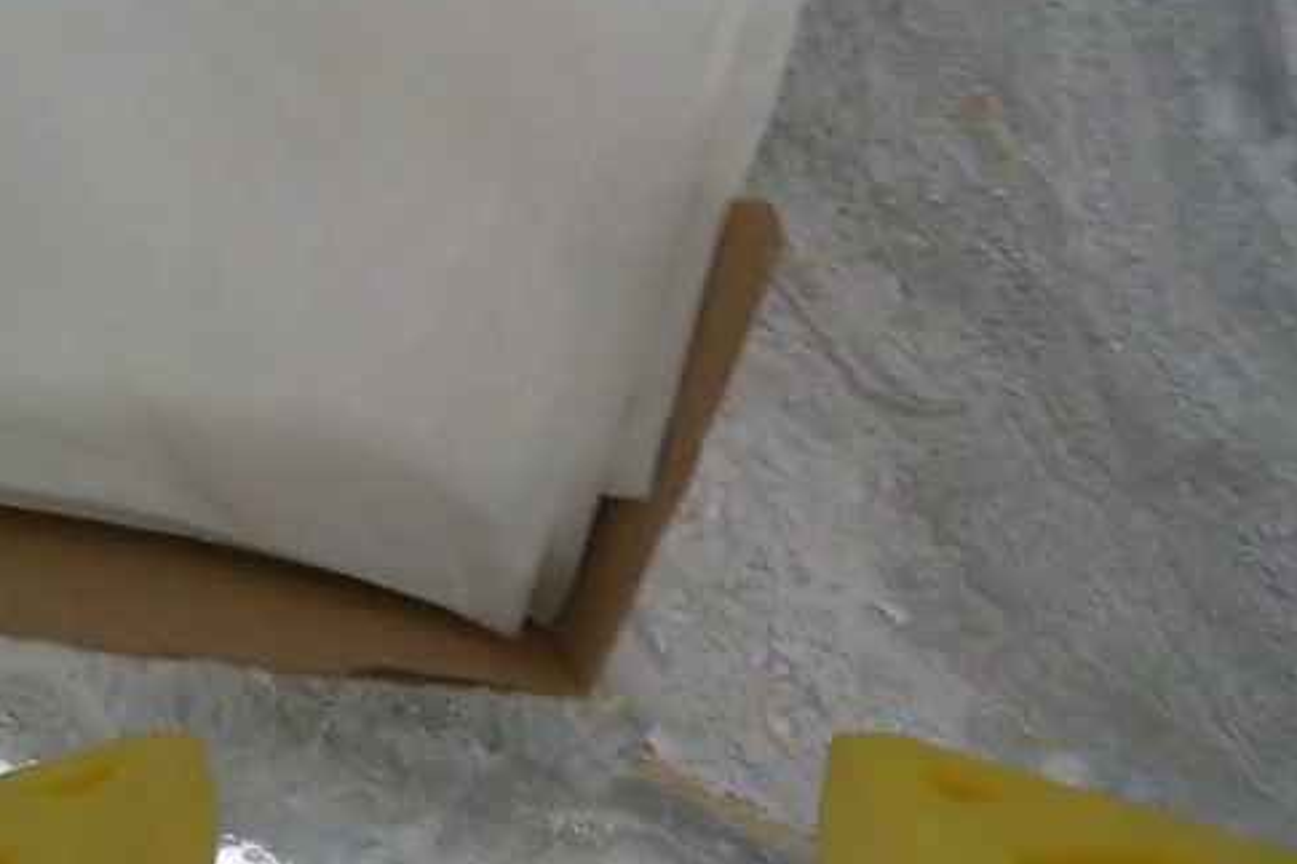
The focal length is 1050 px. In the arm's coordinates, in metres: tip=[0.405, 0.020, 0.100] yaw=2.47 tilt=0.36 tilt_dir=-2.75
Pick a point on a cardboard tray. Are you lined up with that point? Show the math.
Cardboard tray: at (677, 426)
Spot straight below the gripper: (475, 675)
Error right in the image ≈ 0.024 m
Error up in the image ≈ 0.027 m
Image right, in the arm's axes = (cos(yaw), sin(yaw)) = (cos(2.47), sin(2.47)) = (-0.783, 0.622)
Image up, in the arm's axes = (-sin(yaw), cos(yaw)) = (-0.622, -0.783)
Move = error right · image right + error up · image up = 0.024 · (-0.783, 0.622) + 0.027 · (-0.622, -0.783) = (-0.036, -0.006) m
Goal = tip + move = (0.405, 0.020) + (-0.036, -0.006) = (0.369, 0.014) m
Length of the move = √((-0.036)² + (-0.006)²) = 0.036 m
Lined up (within 0.02 m)? 0.036 ≥ 0.02, so no
